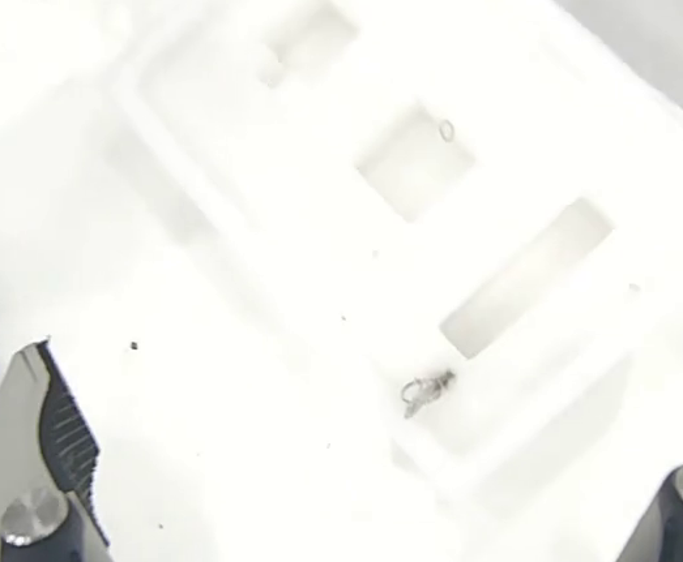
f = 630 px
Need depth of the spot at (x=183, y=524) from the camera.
36.3cm.
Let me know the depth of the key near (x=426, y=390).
30.1cm.
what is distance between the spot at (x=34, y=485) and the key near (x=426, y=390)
22.4cm.
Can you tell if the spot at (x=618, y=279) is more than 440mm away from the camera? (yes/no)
No.
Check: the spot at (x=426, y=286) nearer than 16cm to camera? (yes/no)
No.
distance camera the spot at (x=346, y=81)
33.9cm.
